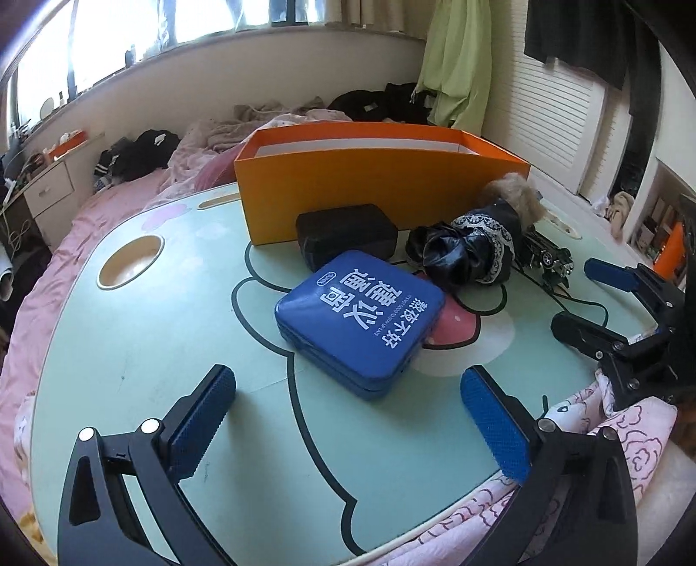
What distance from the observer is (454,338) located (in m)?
0.13

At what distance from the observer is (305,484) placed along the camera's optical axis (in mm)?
77

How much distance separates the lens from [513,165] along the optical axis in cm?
16.3

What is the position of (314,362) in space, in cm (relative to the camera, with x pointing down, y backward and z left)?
(3.1, -11.4, 1.2)

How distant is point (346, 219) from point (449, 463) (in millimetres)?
142

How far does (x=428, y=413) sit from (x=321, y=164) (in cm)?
14.6

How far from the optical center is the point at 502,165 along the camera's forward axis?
0.536ft

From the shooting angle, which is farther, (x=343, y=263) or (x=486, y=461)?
(x=343, y=263)

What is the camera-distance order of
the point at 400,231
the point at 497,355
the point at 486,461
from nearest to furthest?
the point at 486,461
the point at 497,355
the point at 400,231

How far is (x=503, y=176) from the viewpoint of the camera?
167 mm

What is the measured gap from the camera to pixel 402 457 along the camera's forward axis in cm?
8.5

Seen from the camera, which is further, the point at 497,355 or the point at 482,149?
the point at 482,149

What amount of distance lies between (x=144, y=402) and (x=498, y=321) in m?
0.20

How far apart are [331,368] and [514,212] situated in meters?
0.15

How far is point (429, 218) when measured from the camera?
0.644 feet

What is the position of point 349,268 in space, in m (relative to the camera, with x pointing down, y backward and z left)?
(-0.011, -0.132, -0.004)

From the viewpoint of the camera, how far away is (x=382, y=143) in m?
0.25

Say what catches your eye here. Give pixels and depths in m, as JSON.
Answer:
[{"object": "blue tin", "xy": [360, 322], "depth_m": 0.109}]
